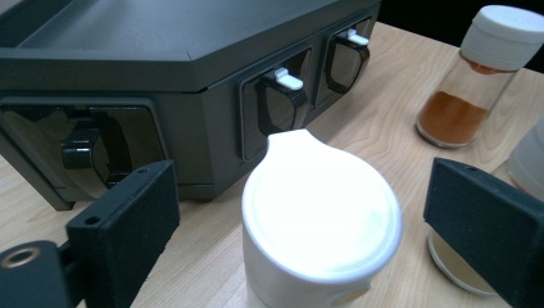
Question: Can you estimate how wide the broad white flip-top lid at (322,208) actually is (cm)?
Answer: Approx. 7.1 cm

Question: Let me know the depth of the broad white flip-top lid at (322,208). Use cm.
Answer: Approx. 12.7 cm

